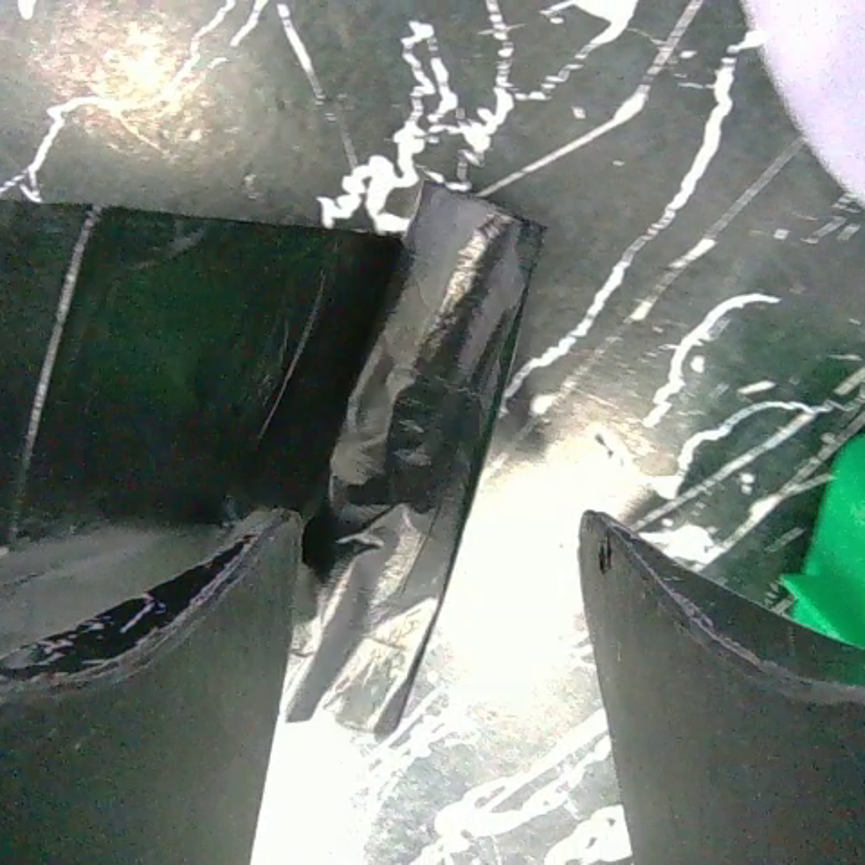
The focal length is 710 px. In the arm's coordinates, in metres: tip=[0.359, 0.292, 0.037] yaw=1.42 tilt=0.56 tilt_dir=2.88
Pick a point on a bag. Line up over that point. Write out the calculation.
Bag: pixel (417, 406)
Spot straight below the gripper: (440, 520)
Gap right in the image ≈ -0.005 m
Gap up in the image ≈ 0.026 m
Image right, in the arm's axes = (cos(yaw), sin(yaw)) = (cos(1.42), sin(1.42)) = (0.150, 0.989)
Image up, in the arm's axes = (-sin(yaw), cos(yaw)) = (-0.989, 0.150)
Move = gap right * image right + gap up * image up = -0.005 * (0.150, 0.989) + 0.026 * (-0.989, 0.150) = (-0.026, -0.001) m
New position = tip + move = (0.359, 0.292) + (-0.026, -0.001) = (0.333, 0.291) m
Length of the move = sqrt((-0.026)^2 + (-0.001)^2) = 0.026 m
Lined up to begin with (within 0.02 m)? 0.026 >= 0.02, so no
